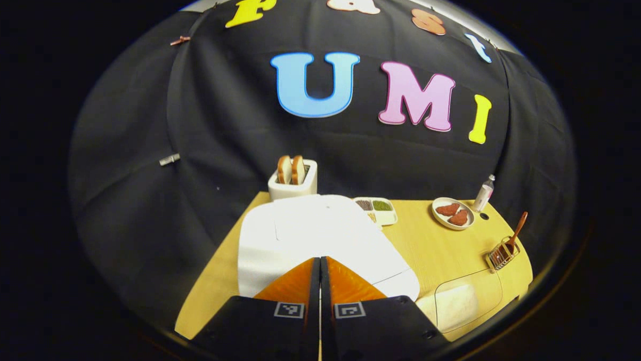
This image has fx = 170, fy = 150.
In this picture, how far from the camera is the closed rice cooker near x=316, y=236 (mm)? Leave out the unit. 266
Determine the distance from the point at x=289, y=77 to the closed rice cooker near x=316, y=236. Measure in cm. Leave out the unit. 60.8
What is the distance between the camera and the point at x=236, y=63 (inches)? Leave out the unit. 18.8
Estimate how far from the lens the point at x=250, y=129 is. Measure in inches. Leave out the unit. 24.4
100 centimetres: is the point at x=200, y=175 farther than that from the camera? no
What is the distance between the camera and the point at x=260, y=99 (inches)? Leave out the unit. 22.4
